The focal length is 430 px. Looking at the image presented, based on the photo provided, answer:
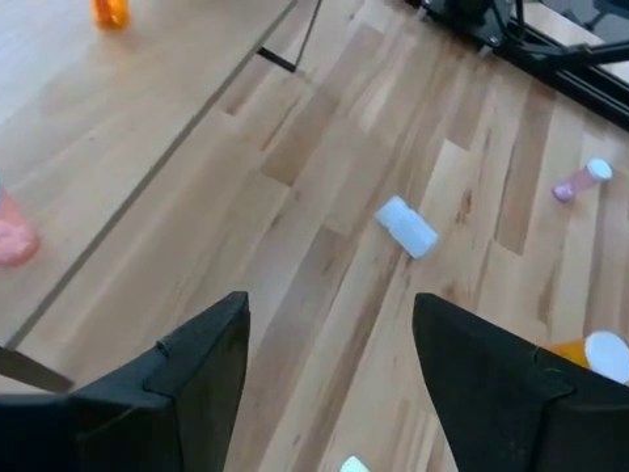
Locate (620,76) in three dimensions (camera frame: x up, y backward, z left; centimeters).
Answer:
(25.2, -68.2, -48.4)

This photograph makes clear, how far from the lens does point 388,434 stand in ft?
1.202

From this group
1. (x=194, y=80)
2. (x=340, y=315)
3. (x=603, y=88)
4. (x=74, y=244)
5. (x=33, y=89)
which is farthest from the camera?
(x=603, y=88)

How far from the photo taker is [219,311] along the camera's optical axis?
0.302 ft

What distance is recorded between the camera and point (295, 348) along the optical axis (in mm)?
373

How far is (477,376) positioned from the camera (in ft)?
0.252

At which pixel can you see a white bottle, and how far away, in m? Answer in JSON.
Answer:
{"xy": [406, 226], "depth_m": 0.427}

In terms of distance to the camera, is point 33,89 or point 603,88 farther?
point 603,88

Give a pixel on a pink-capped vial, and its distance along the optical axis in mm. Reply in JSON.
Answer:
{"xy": [582, 182], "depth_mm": 512}

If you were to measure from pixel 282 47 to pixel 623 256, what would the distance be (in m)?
0.491

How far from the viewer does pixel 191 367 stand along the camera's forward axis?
0.216ft

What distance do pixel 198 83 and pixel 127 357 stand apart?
21.7 cm

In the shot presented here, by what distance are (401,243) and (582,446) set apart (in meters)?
0.391

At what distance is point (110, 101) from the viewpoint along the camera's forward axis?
0.247 m

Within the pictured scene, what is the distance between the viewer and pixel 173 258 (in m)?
0.372

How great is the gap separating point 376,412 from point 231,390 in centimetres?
31.9

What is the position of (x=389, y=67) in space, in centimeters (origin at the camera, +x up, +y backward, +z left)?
(21.7, -55.1, -9.7)

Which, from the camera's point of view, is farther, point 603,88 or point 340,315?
point 603,88

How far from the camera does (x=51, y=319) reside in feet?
1.068
